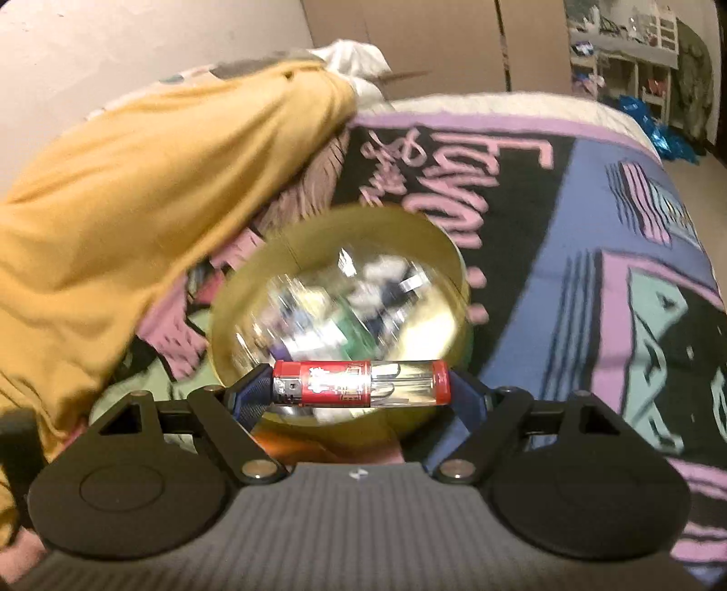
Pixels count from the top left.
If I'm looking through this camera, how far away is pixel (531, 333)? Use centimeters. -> approx. 31 cm
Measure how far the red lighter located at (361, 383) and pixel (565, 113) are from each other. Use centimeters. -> approx. 80 cm
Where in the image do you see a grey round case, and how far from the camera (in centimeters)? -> no grey round case in this image
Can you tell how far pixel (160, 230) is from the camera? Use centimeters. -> approx. 48 cm
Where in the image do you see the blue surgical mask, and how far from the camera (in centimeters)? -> blue surgical mask not found
